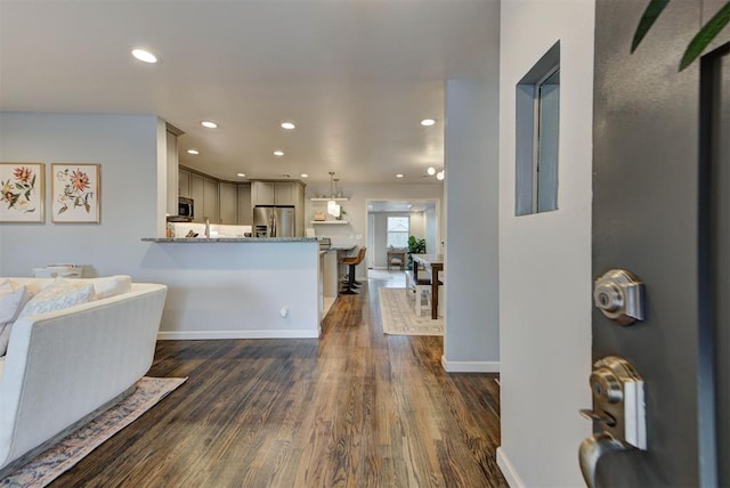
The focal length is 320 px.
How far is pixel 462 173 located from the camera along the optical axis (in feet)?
8.46

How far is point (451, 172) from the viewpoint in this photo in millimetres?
2584

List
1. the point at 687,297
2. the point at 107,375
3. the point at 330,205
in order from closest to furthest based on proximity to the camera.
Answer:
1. the point at 687,297
2. the point at 107,375
3. the point at 330,205

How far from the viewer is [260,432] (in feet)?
5.83

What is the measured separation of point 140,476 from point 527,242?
200 cm

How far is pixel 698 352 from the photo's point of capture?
13.6 inches

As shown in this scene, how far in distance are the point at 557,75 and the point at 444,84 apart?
1.51 m

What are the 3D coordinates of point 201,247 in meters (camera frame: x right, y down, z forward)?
(-1.75, 0.04, 3.40)

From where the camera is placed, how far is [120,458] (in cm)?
157

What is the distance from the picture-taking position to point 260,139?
405cm

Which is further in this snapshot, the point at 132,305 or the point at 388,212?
the point at 388,212

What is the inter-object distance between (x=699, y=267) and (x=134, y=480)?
207 centimetres

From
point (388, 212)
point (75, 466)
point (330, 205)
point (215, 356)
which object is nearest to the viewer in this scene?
point (75, 466)

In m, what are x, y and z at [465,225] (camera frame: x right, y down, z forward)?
(0.82, -0.15, 2.58)

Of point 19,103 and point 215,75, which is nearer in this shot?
point 215,75

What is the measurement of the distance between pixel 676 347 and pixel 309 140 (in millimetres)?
4156

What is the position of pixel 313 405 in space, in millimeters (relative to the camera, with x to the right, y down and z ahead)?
(-336, 1046, 2062)

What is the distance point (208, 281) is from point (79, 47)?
2.16 metres

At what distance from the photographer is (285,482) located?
143 centimetres

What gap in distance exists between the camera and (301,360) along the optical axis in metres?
2.81

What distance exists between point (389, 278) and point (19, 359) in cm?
760

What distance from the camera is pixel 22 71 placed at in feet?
7.90

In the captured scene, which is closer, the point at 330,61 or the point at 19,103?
the point at 330,61
